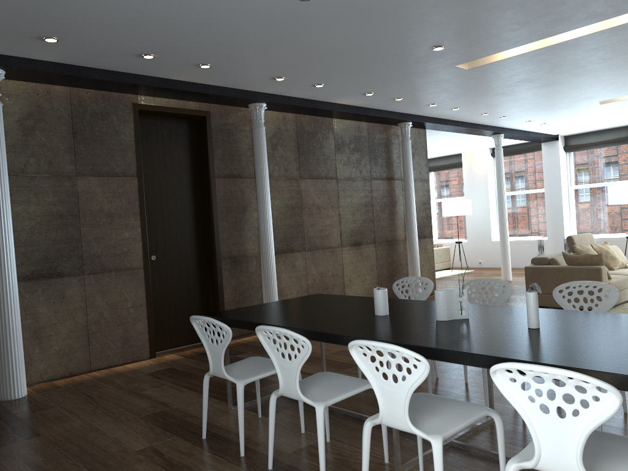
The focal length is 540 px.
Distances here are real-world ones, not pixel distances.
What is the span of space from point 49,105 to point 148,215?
154 centimetres

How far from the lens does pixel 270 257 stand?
266 inches

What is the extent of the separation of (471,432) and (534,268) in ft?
15.1

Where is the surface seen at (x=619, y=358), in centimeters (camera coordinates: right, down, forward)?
(120, 48, 213)

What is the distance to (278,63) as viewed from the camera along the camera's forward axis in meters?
5.49

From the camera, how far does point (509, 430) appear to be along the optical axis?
334 cm

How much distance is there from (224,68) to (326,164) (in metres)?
2.67

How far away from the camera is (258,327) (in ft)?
9.43

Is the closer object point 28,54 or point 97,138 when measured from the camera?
point 28,54

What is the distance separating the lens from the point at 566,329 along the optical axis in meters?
2.71

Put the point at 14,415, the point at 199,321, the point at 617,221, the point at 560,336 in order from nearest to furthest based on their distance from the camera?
1. the point at 560,336
2. the point at 199,321
3. the point at 14,415
4. the point at 617,221

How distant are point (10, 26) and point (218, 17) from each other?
5.15 ft

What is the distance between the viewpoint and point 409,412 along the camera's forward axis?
8.28ft

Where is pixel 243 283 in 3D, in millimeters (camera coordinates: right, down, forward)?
(-889, 597, 6827)

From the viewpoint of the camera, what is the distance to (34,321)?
519cm

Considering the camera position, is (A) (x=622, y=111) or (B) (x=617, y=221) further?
(B) (x=617, y=221)

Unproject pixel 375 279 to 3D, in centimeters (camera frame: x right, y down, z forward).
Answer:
(95, 69, 850)

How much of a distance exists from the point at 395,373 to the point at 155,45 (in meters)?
3.73

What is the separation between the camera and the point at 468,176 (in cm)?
1390

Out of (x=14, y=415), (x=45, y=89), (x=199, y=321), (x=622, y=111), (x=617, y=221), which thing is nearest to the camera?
(x=199, y=321)

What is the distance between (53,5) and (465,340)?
3527 millimetres

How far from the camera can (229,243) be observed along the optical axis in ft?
22.0
